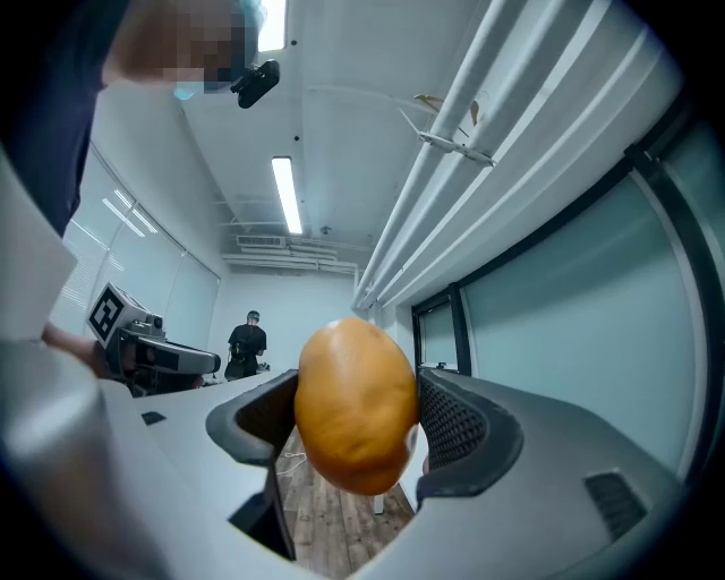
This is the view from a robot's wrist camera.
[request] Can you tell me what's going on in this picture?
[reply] A gripper holds an orange, rounded fruit between its dark textured jaws in a white room with ceiling pipes and frosted windows, with one person close by and another in black standing further back.
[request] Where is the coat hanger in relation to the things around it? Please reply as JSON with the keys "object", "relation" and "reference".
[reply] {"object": "hanger", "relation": "on", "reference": "pipes near the ceiling"}
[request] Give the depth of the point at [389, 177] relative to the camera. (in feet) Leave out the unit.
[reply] 7
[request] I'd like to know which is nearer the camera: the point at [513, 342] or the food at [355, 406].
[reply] food at [355, 406]
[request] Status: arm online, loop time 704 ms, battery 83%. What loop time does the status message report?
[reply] 704 ms
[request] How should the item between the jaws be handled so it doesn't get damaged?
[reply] Hold it gently with just enough pressure to keep it from slipping, since squeezing too hard could bruise it.
